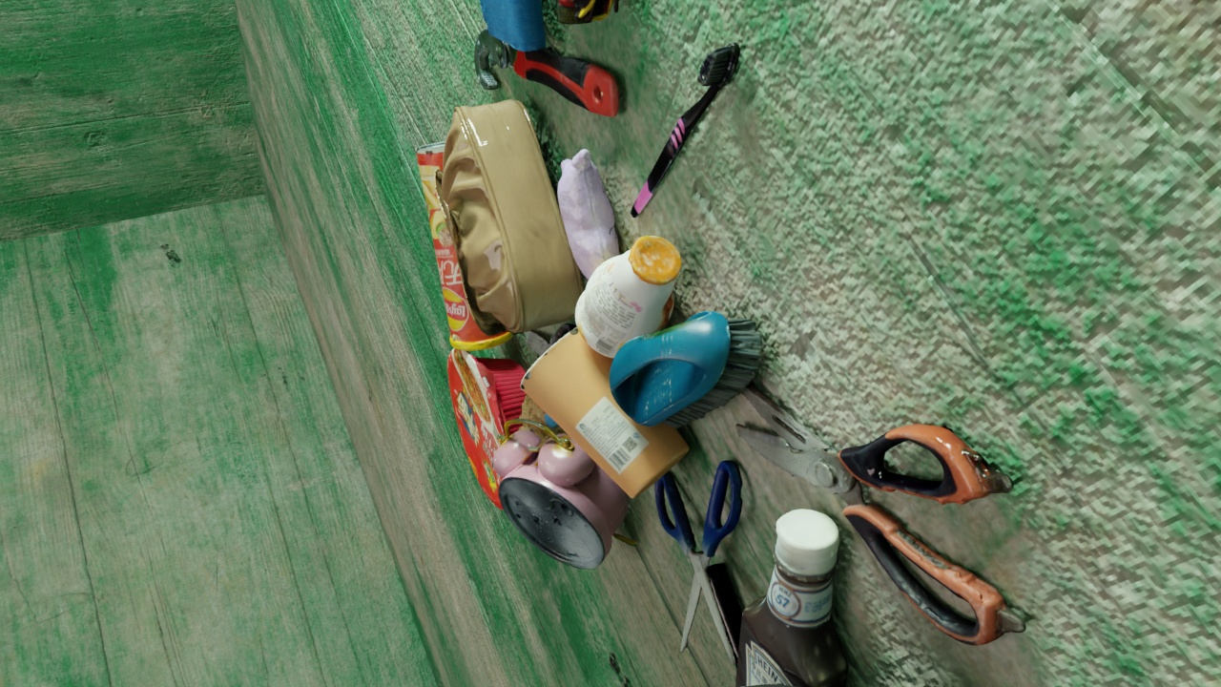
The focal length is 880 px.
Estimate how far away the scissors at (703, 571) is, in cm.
65.0
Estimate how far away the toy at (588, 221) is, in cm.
67.7
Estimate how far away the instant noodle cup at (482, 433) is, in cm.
99.6
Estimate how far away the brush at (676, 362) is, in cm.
57.4
